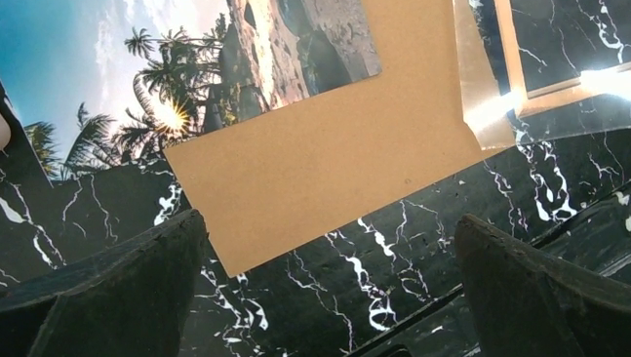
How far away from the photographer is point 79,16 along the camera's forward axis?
1.121 ft

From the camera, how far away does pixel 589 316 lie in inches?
2.74

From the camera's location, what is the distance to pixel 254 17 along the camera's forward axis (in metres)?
0.356

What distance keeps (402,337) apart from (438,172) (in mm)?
176

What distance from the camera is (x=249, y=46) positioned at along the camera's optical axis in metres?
0.360

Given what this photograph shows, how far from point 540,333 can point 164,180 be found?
1.123 feet

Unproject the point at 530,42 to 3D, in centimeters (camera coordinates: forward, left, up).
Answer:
(38.9, -20.6, 13.1)

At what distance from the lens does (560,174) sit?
16.47 inches

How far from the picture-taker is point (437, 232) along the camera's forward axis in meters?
0.414

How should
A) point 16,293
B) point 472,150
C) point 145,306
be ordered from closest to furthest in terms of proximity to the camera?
point 16,293, point 145,306, point 472,150

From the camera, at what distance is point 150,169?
37.3cm

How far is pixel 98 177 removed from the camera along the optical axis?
1.212ft

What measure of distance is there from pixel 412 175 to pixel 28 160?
0.333 metres

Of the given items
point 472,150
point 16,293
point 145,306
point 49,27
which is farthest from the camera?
point 472,150

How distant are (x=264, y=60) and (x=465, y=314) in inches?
12.82

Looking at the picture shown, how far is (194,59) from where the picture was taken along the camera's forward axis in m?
0.357

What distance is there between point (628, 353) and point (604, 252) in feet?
1.540

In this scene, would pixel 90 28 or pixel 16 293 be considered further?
pixel 90 28

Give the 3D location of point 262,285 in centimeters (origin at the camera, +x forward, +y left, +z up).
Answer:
(40.4, 4.9, -10.1)

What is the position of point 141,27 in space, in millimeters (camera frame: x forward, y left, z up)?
(348, 142, 124)

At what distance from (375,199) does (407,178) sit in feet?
0.116

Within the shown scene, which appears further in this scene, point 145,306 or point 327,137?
point 327,137

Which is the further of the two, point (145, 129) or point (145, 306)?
point (145, 129)
